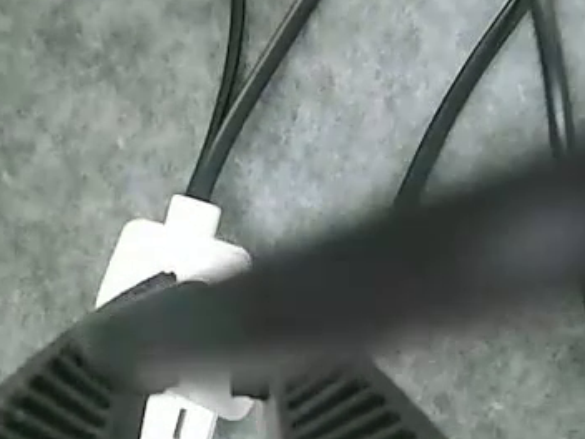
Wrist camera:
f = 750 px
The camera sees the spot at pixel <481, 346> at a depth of 19.6 centimetres.
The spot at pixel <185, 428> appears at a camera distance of 17.9 centimetres.
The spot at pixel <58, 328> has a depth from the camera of 18.7 centimetres.
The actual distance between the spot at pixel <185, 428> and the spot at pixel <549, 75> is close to 12.5 centimetres.
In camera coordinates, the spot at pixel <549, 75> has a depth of 19.5 centimetres.
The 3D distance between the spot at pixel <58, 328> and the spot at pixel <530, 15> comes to 14.5 centimetres.
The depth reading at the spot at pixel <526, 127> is 19.9 centimetres.
